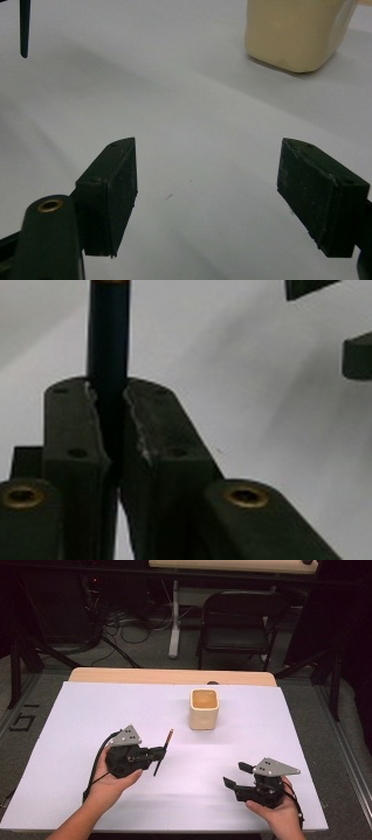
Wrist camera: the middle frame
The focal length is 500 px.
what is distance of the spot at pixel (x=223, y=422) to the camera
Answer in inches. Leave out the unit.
11.9
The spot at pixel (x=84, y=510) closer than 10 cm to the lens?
Yes.
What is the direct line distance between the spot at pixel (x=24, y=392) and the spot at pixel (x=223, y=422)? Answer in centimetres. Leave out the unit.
11.6
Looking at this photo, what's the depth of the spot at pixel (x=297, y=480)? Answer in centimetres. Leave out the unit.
29.3
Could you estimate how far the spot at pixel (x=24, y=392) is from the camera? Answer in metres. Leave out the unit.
0.266
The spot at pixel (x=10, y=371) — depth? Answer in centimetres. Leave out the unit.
27.1
